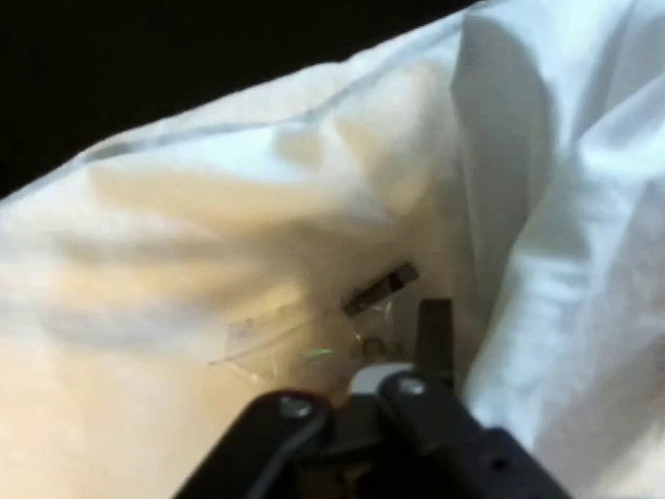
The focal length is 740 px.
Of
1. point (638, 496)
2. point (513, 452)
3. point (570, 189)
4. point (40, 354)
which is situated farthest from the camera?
point (40, 354)

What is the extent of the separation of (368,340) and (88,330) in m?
0.063

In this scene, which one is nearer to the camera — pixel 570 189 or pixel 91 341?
pixel 570 189

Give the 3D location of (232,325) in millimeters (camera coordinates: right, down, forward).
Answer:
(-23, 18, 177)

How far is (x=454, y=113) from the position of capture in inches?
6.30

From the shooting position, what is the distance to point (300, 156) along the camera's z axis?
16.9cm

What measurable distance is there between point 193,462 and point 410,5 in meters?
0.122

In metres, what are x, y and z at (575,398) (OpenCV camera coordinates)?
(0.048, 0.029, 0.140)

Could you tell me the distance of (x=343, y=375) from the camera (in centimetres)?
17.7

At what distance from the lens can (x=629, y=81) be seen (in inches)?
5.45

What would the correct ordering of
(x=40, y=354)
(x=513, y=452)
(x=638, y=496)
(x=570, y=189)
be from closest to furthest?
(x=513, y=452)
(x=570, y=189)
(x=638, y=496)
(x=40, y=354)

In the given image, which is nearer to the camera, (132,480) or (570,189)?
(570,189)

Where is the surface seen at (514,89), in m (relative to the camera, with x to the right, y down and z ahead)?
(0.036, -0.032, 0.143)

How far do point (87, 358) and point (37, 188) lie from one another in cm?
3.9

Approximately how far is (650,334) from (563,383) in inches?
0.88

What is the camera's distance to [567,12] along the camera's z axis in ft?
0.462

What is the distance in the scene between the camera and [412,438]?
0.106 meters

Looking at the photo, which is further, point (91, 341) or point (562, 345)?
point (91, 341)

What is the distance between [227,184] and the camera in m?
0.169

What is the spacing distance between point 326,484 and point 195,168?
83mm

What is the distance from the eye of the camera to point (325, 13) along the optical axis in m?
0.184

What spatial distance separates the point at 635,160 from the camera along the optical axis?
12.7 centimetres
